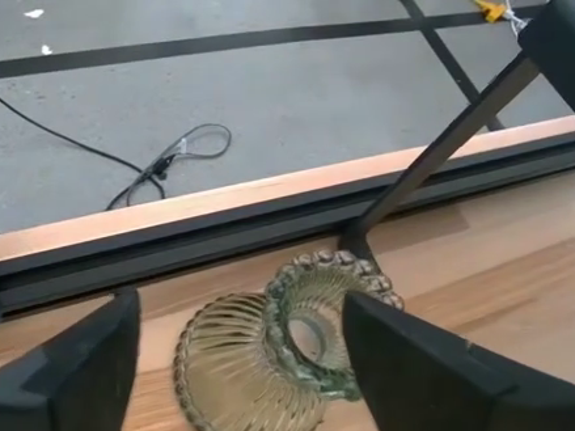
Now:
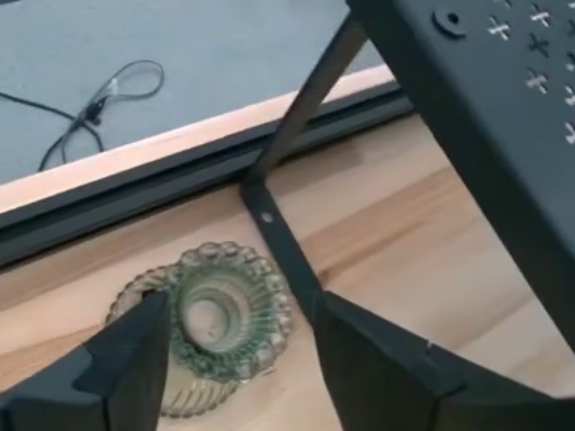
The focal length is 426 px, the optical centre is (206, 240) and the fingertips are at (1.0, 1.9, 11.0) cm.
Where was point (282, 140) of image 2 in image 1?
[397, 193]
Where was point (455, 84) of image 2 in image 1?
out of view
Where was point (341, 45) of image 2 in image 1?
[500, 88]
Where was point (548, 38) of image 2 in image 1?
out of view
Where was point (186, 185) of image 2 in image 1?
[288, 230]
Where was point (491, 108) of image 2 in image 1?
out of view
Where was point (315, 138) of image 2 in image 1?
[424, 196]
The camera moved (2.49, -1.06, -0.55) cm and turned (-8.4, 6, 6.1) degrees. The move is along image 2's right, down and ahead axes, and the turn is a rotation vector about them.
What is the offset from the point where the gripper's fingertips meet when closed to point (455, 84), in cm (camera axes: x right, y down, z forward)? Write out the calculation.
Same point in image 1: out of view, so can't triangulate
Depth by eye ≈ 9.3 cm
Right of the camera = (x − centre x) × depth / focal length = (455 − 206) × 9.3 / 426 = 5.4 cm
Down from the camera = (y − centre y) × depth / focal length = (84 − 240) × 9.3 / 426 = -3.4 cm
Offset = (right, down, depth) − fingertips = (5.4, -3.4, 9.3) − (1.0, 1.9, 11.0) = (4.4, -5.3, -1.7) cm
Would closing now pinch that exact spot? no
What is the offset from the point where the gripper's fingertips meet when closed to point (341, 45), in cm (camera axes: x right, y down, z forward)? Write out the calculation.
Same point in image 1: (500, 88)
Lens distortion: small
Without the rotation = (500, 88) rotated by (8.4, -6, -6.1) degrees = (435, -3)
Disparity in x = 435 − 341 = 94 px
Pixels from centre = 435 − 206 = 229 px
Depth = (focal length × move right − pixels from centre × move ahead) / disparity = (426 × 2.49 − 229 × (-0.55)) / 94 = (1060.74 − (-125.95)) / 94 = 1186.69 / 94 = 12.6 cm
Right of the camera = (x − centre x) × depth / focal length = (341 − 206) × 12.6 / 426 = 4.0 cm
Down from the camera = (y − centre y) × depth / focal length = (45 − 240) × 12.6 / 426 = -5.8 cm
Offset = (right, down, depth) − fingertips = (4.0, -5.8, 12.6) − (1.0, 1.9, 11.0) = (3.0, -7.7, 1.6) cm
Would closing now pinch that exact spot? no
